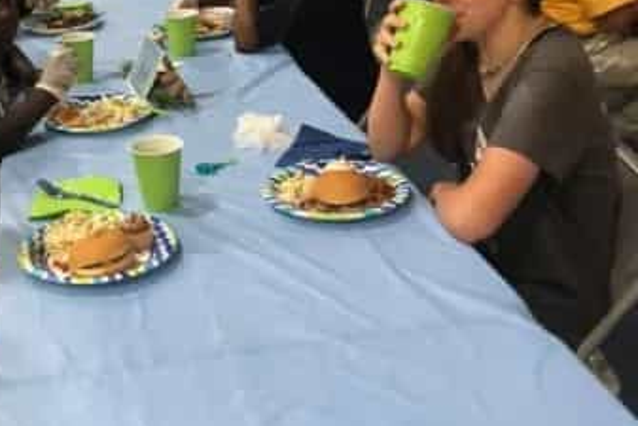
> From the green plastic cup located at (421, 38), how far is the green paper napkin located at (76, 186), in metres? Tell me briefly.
About 0.66 m apart.
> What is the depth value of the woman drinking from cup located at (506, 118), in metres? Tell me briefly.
Somewhere near 2.39 m.
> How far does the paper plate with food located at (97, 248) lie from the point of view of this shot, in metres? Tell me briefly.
About 2.27 m.
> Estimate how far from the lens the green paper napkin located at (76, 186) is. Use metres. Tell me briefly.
Roughly 2.60 m from the viewpoint.
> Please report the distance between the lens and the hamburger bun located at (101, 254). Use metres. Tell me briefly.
Roughly 2.27 m from the viewpoint.
